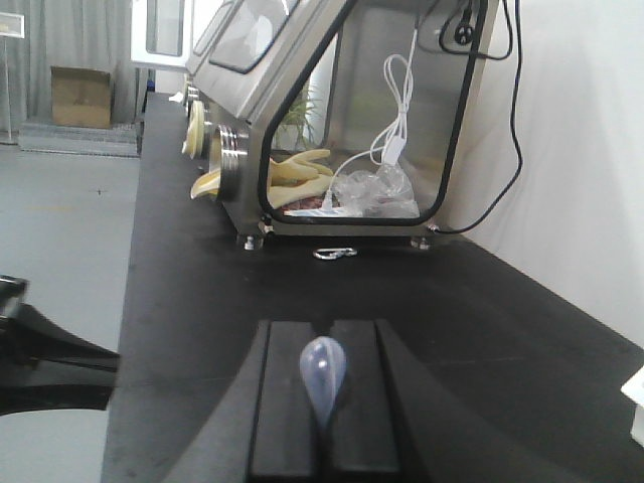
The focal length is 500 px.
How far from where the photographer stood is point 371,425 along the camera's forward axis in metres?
0.083

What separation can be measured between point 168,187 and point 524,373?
926 millimetres

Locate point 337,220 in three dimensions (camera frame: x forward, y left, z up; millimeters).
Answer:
(960, -29, 9)

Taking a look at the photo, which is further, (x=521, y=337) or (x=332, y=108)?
(x=332, y=108)

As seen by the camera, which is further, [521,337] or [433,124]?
[433,124]

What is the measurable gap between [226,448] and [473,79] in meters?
0.975

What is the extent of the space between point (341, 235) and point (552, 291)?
1.370 ft

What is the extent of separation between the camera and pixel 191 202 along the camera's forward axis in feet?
3.802

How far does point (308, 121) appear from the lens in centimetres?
172.3

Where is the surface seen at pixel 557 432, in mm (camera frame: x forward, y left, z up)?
(554, -260, -228)

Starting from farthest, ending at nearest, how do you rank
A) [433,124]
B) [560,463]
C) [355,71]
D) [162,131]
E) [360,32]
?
[162,131] → [355,71] → [360,32] → [433,124] → [560,463]

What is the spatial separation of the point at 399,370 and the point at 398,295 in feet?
2.498

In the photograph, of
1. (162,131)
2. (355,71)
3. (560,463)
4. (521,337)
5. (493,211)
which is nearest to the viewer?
(560,463)

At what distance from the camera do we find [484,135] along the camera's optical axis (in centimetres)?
112.2

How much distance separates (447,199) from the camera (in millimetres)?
1035

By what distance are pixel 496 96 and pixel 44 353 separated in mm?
1018

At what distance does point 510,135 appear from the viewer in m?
1.046

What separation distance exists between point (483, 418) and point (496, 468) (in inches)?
21.43

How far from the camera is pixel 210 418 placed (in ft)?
0.273

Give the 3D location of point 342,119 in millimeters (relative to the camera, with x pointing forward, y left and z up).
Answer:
(1612, -65, 346)

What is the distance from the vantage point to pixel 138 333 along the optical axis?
2.002 feet

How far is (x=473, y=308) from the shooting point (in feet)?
2.747

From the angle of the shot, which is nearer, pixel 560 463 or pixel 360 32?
pixel 560 463
